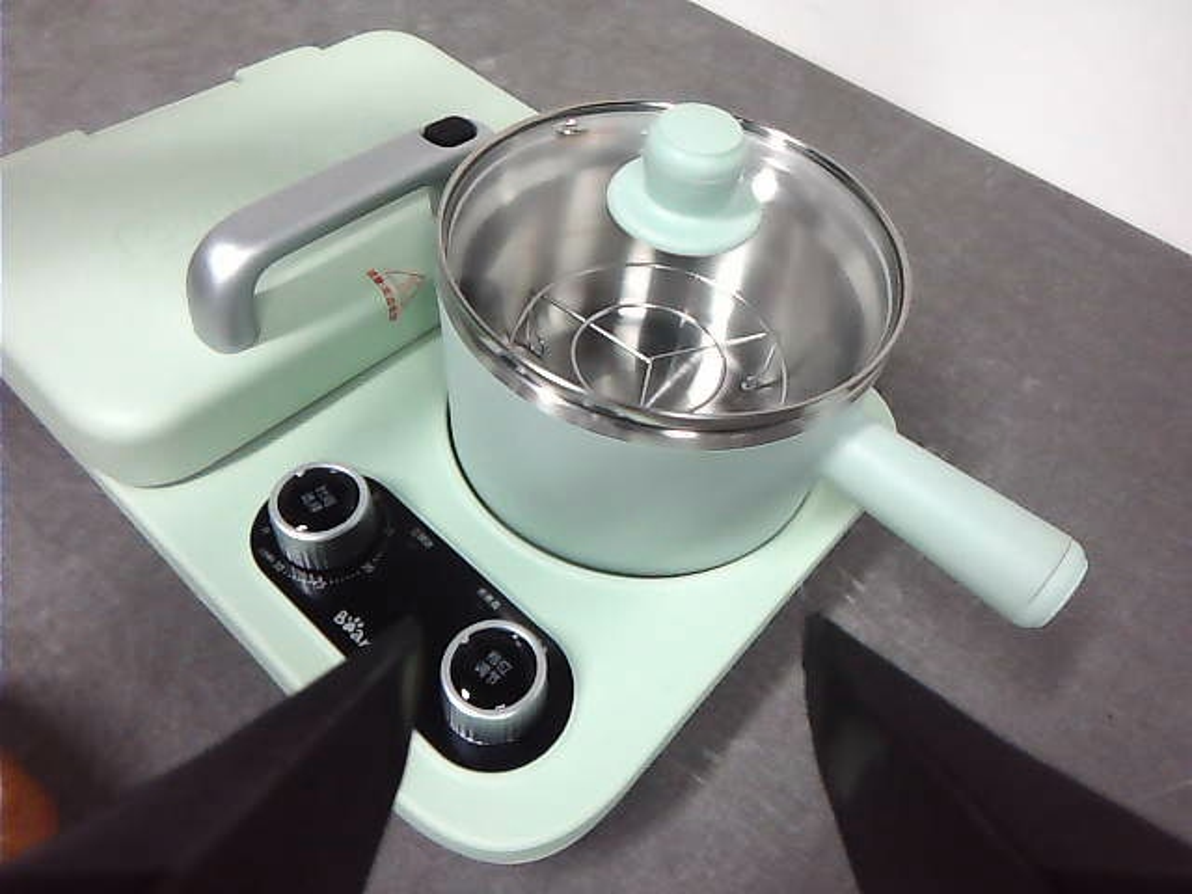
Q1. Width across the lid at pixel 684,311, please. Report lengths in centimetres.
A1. 10.1 centimeters, roughly.

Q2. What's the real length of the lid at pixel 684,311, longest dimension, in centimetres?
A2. It's about 15.4 centimeters long.

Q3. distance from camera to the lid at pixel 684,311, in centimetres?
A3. I'd estimate 33.9 centimeters.

